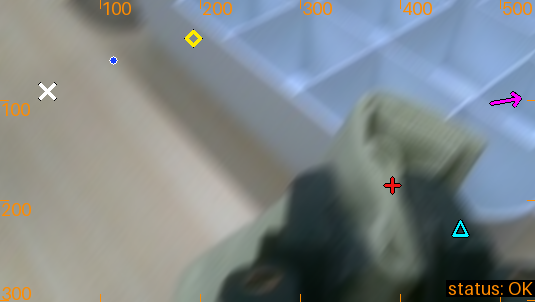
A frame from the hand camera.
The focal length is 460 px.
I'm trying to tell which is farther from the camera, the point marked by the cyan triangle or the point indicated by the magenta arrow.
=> point indicated by the magenta arrow
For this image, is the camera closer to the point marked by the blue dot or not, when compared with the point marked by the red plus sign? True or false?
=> False.
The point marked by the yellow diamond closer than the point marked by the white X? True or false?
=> True.
